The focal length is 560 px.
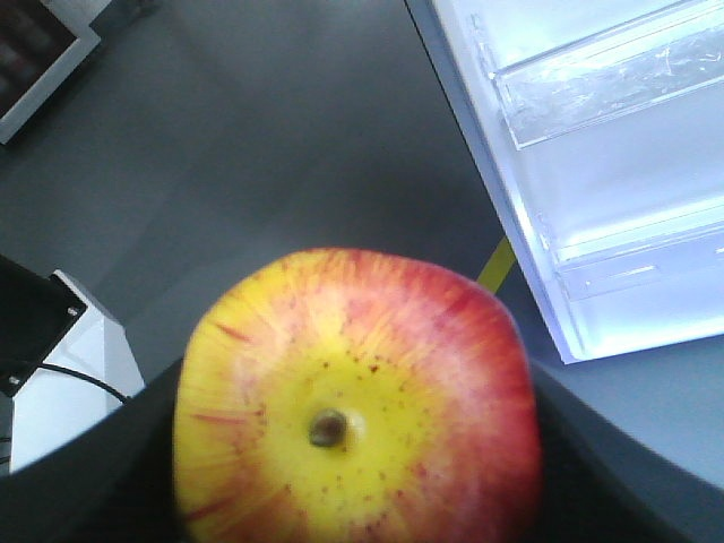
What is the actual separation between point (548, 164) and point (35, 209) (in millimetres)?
2399

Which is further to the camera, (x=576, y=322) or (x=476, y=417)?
(x=576, y=322)

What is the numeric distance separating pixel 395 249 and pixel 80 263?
1219 millimetres

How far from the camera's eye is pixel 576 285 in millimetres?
687

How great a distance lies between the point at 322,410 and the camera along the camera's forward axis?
0.09 metres

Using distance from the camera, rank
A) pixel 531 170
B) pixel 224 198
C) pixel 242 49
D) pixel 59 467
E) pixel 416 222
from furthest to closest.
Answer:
pixel 242 49 → pixel 224 198 → pixel 416 222 → pixel 531 170 → pixel 59 467

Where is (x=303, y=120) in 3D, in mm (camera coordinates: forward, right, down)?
(1877, -193, -447)

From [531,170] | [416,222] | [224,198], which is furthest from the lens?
[224,198]

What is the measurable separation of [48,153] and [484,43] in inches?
108.15

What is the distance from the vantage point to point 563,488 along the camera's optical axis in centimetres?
8.4

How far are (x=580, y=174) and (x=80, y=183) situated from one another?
2.24 m

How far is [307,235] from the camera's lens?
155.5cm

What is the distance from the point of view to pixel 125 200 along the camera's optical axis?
6.888ft

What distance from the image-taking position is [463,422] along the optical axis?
8.8 centimetres

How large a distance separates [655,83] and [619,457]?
415 millimetres

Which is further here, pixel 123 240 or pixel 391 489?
pixel 123 240

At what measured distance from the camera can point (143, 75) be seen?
268.9 cm

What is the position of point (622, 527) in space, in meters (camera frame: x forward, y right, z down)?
(0.069, 0.032, 0.034)

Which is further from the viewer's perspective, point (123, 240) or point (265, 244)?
point (123, 240)

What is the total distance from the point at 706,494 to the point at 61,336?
1.662 ft

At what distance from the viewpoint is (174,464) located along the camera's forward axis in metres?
0.09

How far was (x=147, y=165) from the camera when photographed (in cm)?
218.0

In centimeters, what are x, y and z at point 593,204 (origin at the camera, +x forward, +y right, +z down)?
(63.0, 26.1, -5.5)
